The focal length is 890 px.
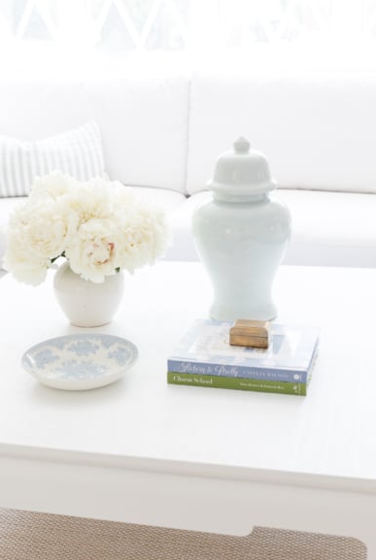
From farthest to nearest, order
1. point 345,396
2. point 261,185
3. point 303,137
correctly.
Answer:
point 303,137, point 261,185, point 345,396

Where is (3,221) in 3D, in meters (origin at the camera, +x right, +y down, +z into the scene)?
(-0.53, -0.17, 2.52)

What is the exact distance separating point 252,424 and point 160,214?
50cm

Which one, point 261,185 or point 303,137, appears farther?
point 303,137

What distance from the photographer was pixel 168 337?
1639mm

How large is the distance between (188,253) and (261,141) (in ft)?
1.86

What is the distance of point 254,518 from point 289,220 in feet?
2.08

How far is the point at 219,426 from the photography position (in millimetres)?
1296

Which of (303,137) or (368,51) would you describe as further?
(368,51)

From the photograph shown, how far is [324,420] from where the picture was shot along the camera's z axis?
1305 millimetres

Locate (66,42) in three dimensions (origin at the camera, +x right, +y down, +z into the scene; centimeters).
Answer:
(-49, -95, 354)

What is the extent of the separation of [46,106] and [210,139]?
57 cm

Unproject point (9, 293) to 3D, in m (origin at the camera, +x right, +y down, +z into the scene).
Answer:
(-0.38, 0.03, 1.90)

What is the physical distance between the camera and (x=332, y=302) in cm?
179

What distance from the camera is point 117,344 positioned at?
1544mm

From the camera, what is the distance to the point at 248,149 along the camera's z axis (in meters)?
1.66

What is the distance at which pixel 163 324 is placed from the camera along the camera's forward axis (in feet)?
5.58

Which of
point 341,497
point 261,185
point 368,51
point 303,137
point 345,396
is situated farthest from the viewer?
point 368,51

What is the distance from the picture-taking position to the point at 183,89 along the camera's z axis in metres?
2.93

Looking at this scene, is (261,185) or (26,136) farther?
(26,136)

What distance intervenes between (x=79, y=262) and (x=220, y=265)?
0.28 meters

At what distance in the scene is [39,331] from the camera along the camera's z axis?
1677 millimetres

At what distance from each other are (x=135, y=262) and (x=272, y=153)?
1297 millimetres
